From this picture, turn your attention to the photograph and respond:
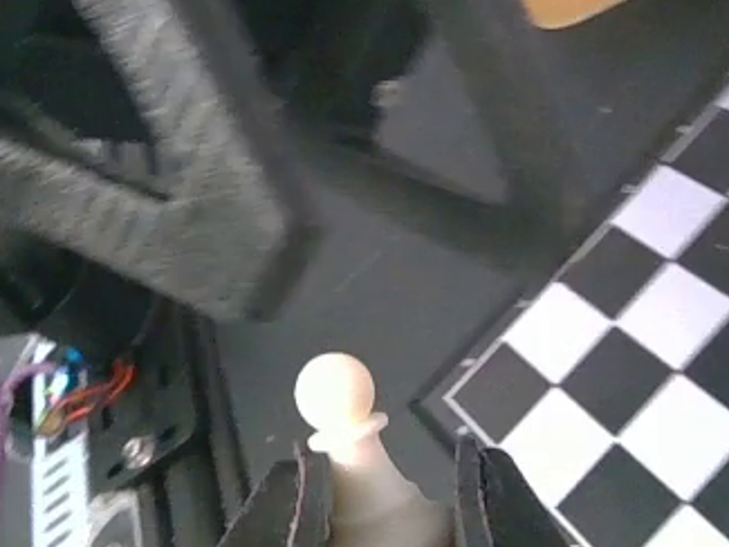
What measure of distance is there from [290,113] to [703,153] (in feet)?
0.728

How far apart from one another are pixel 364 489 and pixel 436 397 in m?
0.270

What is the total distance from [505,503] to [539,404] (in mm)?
255

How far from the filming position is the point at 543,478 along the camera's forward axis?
313mm

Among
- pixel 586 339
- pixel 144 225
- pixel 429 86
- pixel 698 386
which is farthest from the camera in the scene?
pixel 429 86

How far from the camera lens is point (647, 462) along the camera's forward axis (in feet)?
0.968

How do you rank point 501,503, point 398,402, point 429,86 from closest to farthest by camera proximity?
point 501,503
point 398,402
point 429,86

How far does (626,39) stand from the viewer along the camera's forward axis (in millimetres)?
411

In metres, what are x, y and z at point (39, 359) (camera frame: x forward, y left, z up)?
(0.546, 0.200, -0.053)

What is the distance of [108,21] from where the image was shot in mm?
97

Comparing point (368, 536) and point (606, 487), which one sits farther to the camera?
point (606, 487)

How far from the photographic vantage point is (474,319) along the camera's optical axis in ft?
1.243

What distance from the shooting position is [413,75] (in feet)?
1.598

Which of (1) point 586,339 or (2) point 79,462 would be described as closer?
(1) point 586,339

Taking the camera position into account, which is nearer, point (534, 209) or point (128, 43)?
point (128, 43)

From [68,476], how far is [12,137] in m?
0.403

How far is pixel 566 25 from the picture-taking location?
0.439 meters

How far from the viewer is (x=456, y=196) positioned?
15.0 centimetres

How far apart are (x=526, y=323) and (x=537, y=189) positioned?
215 millimetres

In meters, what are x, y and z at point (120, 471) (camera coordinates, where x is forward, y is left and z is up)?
(0.451, 0.123, -0.099)

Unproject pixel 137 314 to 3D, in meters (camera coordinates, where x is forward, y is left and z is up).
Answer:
(0.476, 0.122, -0.022)

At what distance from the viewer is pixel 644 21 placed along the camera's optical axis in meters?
0.411

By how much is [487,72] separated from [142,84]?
0.067 meters
